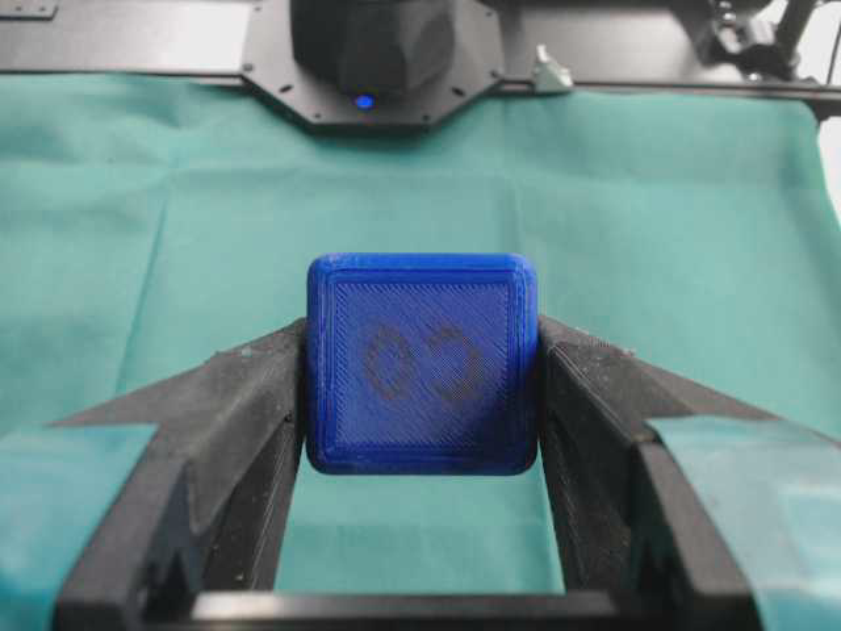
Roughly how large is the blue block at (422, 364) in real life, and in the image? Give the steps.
True size ≈ 4.1 cm
Endpoints: (308, 363), (534, 365)
Apparent size = sqrt((534 - 308)^2 + (365 - 363)^2) = 226 px
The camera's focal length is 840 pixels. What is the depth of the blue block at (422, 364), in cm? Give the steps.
Distance from the camera = focal length * true size / apparent size = 840 * 4.1 / 226 = 15.2 cm
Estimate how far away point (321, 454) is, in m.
0.149
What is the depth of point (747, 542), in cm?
8.8
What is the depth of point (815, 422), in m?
0.477
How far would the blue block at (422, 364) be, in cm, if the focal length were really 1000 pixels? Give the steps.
Distance from the camera = focal length * true size / apparent size = 1000 * 4.1 / 226 = 18.1 cm
